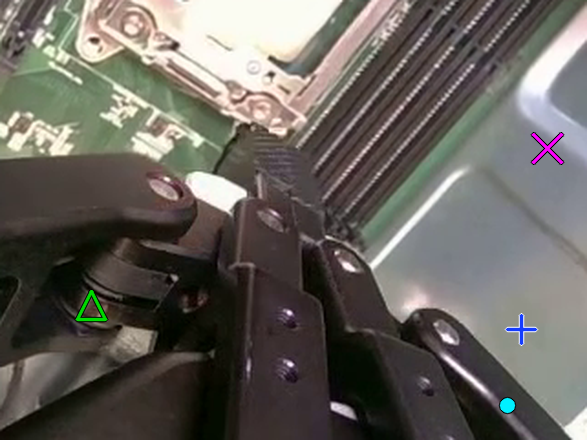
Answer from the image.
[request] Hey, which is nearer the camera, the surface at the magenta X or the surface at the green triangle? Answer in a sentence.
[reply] Of the two, the surface at the magenta X and the surface at the green triangle, the one nearest the camera is the surface at the green triangle.
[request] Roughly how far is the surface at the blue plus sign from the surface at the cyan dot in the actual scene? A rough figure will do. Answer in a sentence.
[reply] The distance of the surface at the blue plus sign from the surface at the cyan dot is about 9 centimeters.
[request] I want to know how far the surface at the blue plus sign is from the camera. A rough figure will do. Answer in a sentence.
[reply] The distance from the camera to the surface at the blue plus sign is 20 centimeters.
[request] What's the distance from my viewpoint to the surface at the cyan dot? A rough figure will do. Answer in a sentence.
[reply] The depth of the surface at the cyan dot is 11 centimeters.
